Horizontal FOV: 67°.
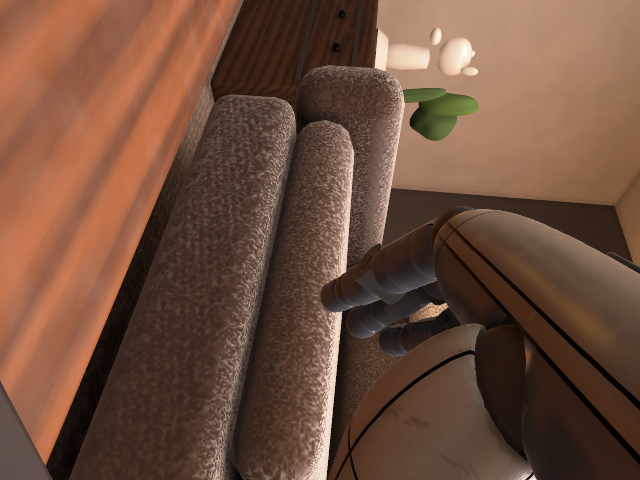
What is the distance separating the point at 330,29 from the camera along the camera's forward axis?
94.07 inches

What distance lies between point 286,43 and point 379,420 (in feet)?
8.01

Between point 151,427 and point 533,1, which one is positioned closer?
point 151,427

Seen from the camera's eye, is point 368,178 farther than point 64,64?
Yes

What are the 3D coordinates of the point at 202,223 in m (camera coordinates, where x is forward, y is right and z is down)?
(1.107, -0.269, -0.038)

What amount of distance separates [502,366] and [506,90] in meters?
3.87

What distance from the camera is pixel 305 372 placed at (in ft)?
3.07

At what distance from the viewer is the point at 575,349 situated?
0.07m

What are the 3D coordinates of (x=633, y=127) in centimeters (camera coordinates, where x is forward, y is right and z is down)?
(366.5, 237.9, -85.4)

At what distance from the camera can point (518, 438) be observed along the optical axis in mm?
74

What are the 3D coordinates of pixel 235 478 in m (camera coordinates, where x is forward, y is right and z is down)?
(1.002, -0.175, 0.495)

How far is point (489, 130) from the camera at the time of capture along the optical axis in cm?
383.8

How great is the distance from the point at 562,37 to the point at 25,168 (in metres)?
3.64

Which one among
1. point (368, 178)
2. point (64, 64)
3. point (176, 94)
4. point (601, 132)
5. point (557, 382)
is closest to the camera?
point (557, 382)

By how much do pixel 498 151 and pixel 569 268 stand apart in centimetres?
423.6

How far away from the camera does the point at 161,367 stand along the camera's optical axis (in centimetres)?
90.2

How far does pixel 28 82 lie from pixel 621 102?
4.12 metres

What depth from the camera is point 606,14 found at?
3.02m

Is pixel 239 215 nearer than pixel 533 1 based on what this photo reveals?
Yes

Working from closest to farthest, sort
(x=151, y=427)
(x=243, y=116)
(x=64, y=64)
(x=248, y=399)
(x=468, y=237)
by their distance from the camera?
(x=468, y=237)
(x=64, y=64)
(x=151, y=427)
(x=248, y=399)
(x=243, y=116)

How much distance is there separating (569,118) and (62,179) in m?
4.05

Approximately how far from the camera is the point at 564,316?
0.237 ft

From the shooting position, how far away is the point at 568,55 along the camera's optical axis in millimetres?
3267
